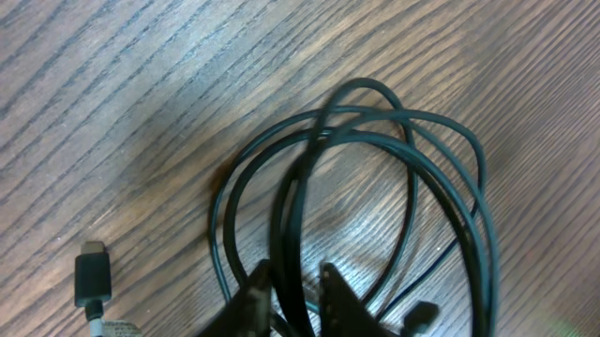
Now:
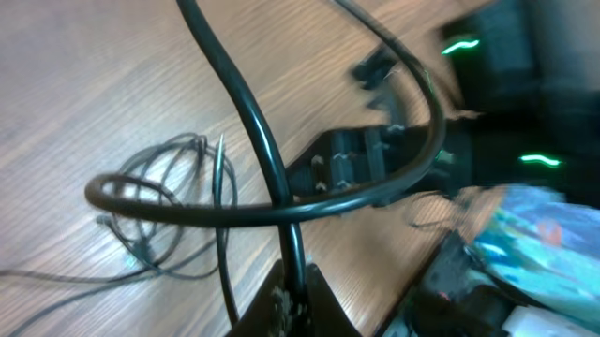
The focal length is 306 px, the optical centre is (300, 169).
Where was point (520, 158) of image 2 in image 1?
moved
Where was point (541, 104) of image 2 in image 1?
moved
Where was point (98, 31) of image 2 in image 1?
out of view
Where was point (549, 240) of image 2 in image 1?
out of view
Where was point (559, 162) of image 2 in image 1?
moved
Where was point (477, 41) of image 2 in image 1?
moved
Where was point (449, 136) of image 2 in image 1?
moved
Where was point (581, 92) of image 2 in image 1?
moved
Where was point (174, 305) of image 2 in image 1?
out of view
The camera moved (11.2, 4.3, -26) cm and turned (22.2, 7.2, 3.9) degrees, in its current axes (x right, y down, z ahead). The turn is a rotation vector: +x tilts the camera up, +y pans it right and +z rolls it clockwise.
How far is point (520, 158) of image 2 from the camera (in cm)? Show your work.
Match in image 1: it moved, so can't triangulate
Estimated depth ≈ 19.1 cm
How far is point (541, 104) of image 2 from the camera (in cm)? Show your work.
Match in image 1: it moved, so can't triangulate
Estimated depth ≈ 17.5 cm
